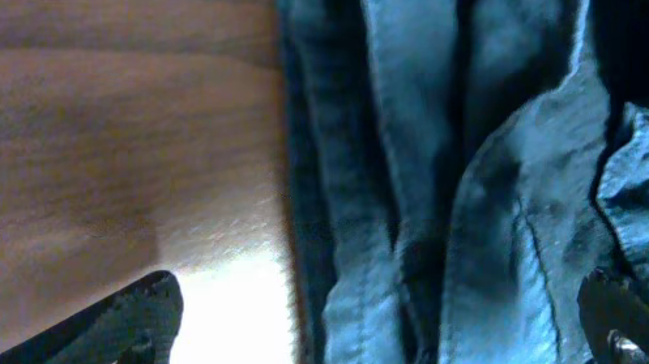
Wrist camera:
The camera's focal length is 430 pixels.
Distance from the jaw tips to the cloth near (575, 172) along the approach axis, in centimetres? About 6.6 cm along the axis.
Left or right: where is the cloth near (575, 172) relative to the jaws? It's right for the cloth near (575, 172).
